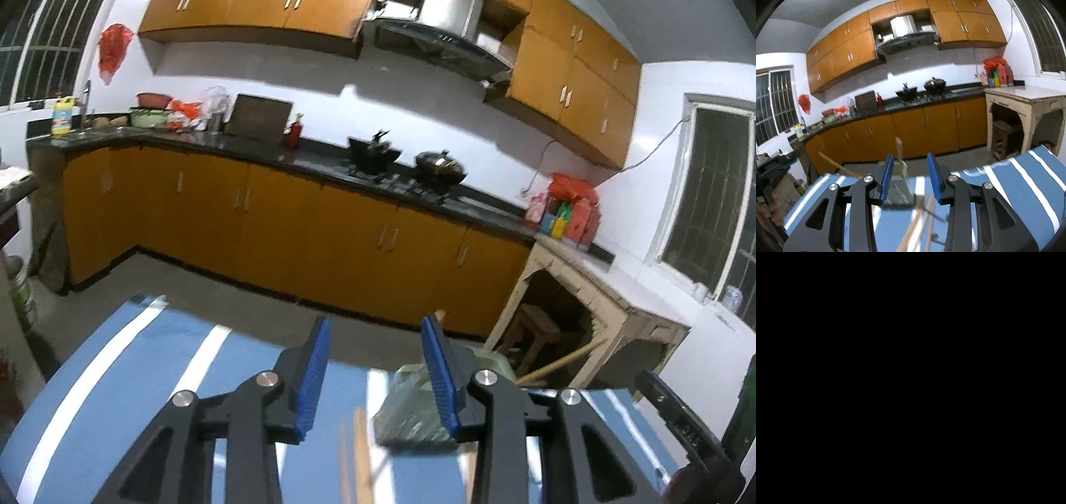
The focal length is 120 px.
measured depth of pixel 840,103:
210 cm
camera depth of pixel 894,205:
31 cm
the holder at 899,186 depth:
27 cm
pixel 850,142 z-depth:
167 cm
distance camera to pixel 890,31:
155 cm
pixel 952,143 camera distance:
148 cm
